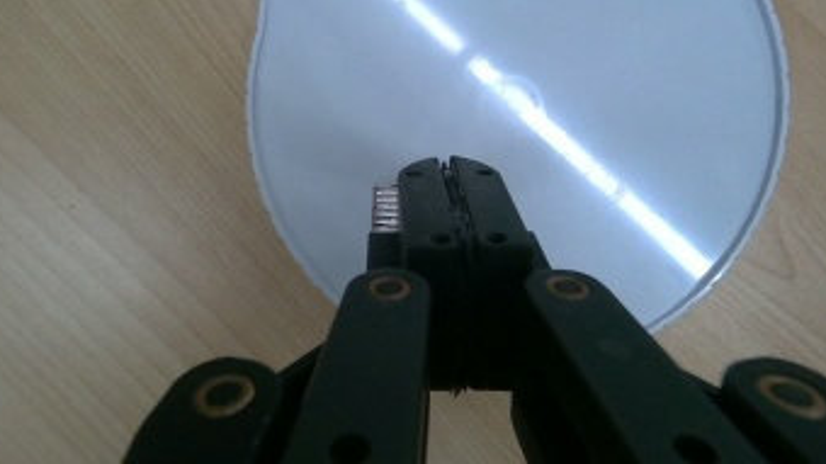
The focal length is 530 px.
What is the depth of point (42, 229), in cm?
19.2
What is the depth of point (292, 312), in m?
0.187
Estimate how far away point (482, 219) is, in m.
0.089
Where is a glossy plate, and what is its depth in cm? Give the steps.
Pixel: (521, 25)
Edges: (251, 104), (785, 104)
Apparent size = 785 − 251 = 534 px
True size ≈ 17.0 cm
Distance = focal length × true size / apparent size = 530 × 17.0 / 534 = 16.9 cm
